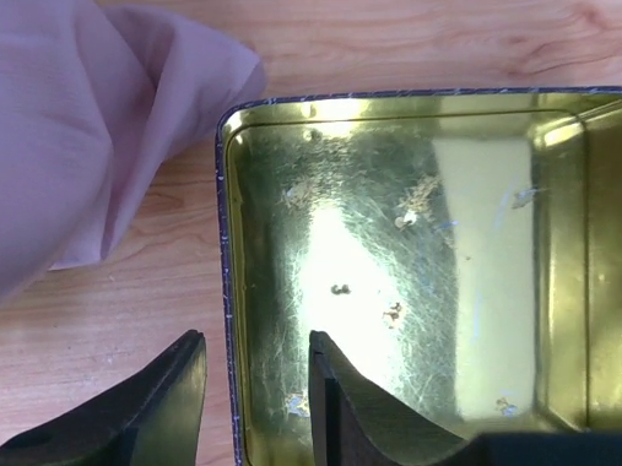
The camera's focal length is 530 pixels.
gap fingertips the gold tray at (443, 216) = 14.2 centimetres
